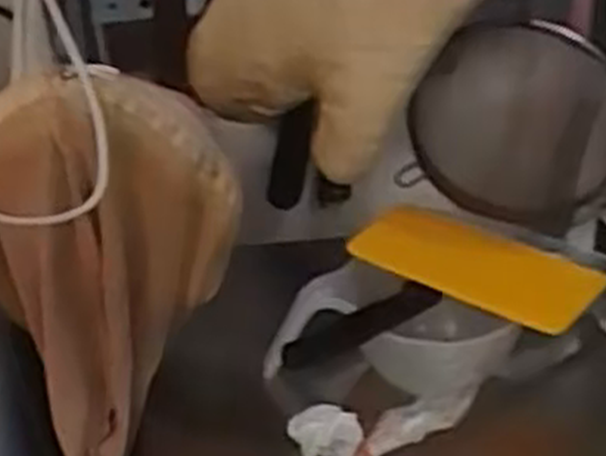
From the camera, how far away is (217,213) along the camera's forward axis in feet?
2.251

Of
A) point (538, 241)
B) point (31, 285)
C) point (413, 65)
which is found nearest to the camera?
point (413, 65)

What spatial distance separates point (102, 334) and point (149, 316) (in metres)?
0.034

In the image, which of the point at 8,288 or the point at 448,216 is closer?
the point at 8,288

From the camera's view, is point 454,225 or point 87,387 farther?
point 454,225

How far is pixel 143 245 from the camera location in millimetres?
677

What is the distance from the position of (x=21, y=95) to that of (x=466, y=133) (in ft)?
1.096

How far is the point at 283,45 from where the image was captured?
2.176 feet

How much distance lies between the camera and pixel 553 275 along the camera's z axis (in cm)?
71.7

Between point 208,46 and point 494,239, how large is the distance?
0.796ft

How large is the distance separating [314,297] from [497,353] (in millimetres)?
134

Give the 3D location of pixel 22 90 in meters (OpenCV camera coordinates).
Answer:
(-0.178, -0.087, 0.664)

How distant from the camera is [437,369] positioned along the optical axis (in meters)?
0.708

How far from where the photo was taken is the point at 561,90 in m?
0.715

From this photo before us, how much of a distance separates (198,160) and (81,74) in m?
0.090

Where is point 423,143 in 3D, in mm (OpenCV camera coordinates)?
(94, -66, 843)

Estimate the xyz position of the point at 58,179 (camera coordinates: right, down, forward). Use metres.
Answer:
(-0.153, -0.030, 0.653)

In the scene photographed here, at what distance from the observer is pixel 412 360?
70.5cm

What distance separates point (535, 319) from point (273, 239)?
334mm

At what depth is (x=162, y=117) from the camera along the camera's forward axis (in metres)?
0.665

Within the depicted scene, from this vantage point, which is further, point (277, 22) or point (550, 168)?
point (550, 168)

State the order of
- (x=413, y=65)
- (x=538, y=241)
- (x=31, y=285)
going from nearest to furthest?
(x=413, y=65), (x=31, y=285), (x=538, y=241)

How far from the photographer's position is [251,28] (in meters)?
0.677
